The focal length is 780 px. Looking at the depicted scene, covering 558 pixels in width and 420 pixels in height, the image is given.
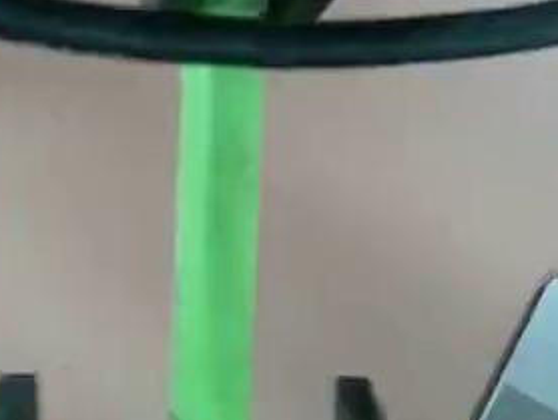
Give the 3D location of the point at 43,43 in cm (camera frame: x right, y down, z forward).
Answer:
(-3.0, -2.1, 9.6)

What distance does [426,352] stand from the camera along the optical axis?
1.841ft

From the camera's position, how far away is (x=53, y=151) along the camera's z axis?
57.0cm

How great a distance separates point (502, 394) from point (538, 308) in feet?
0.21

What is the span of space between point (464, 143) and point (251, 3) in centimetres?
44.5

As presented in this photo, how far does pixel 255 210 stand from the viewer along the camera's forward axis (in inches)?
6.90

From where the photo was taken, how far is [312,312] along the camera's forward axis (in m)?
0.56

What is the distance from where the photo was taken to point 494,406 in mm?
556

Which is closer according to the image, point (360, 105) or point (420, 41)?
point (420, 41)

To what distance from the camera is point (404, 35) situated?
108mm

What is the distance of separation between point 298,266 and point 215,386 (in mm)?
386

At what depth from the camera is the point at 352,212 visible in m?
0.57

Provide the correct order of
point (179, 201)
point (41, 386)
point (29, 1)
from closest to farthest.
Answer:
point (29, 1) → point (179, 201) → point (41, 386)

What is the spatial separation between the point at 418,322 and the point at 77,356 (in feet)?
0.80

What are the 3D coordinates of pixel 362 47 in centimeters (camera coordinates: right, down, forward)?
(1.1, -2.3, 10.7)

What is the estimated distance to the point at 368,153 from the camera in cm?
57.5

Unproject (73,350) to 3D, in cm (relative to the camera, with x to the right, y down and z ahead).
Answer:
(-14.7, 10.0, 55.6)

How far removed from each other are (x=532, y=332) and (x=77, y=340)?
1.054 feet

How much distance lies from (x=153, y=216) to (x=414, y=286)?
194 millimetres

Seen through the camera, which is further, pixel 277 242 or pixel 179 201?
pixel 277 242

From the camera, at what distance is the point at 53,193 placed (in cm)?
56.7

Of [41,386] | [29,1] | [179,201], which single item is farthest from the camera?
[41,386]

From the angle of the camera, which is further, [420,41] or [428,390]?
[428,390]
